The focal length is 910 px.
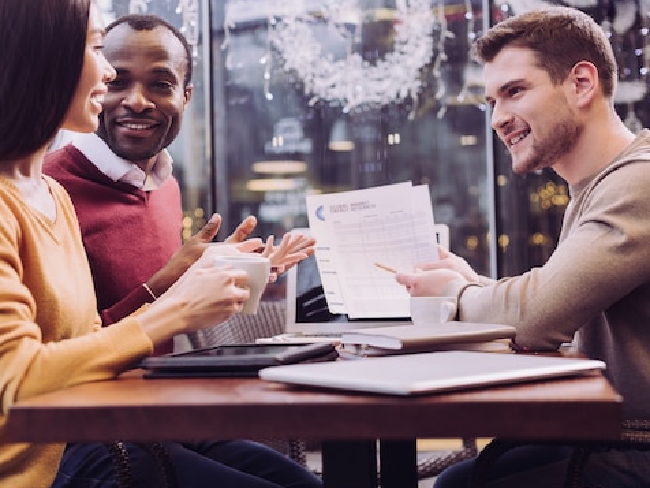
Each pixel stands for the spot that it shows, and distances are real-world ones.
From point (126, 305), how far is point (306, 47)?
97.6 inches

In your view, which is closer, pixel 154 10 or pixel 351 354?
pixel 351 354

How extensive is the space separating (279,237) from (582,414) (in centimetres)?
338

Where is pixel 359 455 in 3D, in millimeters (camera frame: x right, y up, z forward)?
(44, -268, 1150)

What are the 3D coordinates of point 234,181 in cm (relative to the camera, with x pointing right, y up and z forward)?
(-43, 30, 426)

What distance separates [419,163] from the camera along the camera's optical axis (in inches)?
164

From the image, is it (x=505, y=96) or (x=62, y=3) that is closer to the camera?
(x=62, y=3)

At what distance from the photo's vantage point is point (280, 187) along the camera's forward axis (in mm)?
4272

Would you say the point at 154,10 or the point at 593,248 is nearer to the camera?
the point at 593,248

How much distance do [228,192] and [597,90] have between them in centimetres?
252

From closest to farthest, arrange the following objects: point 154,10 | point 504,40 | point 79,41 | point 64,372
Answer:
point 64,372 < point 79,41 < point 504,40 < point 154,10

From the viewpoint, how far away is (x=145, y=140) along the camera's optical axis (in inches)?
89.6

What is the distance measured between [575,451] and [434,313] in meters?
0.43

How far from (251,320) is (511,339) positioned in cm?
111

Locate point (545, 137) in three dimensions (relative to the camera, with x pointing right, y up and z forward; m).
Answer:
(0.49, 0.23, 1.99)

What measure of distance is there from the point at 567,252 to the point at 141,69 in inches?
48.3

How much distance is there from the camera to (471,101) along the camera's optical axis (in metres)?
4.13

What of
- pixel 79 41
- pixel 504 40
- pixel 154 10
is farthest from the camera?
pixel 154 10

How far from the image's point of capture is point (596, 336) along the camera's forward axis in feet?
5.49

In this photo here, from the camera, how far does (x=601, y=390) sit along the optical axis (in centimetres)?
101

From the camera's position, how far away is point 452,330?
4.79 ft

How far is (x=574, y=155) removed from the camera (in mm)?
1966

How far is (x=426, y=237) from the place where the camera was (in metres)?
1.94
